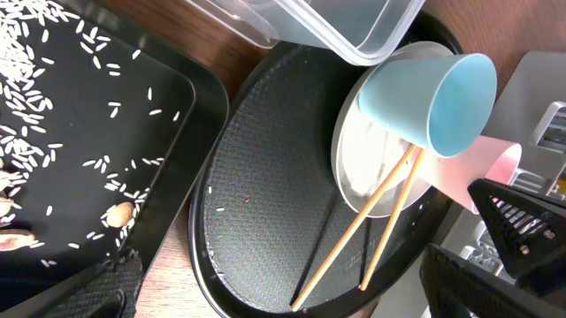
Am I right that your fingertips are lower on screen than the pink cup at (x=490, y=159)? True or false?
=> True.
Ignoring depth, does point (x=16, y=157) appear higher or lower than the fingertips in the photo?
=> In the photo, point (x=16, y=157) appears higher than the fingertips.
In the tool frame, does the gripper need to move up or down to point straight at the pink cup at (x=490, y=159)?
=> It's down in the gripper's frame.
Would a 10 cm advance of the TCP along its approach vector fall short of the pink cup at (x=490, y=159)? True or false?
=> True
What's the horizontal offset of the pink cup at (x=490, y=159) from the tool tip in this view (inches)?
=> Something like 7.3 in to the right.
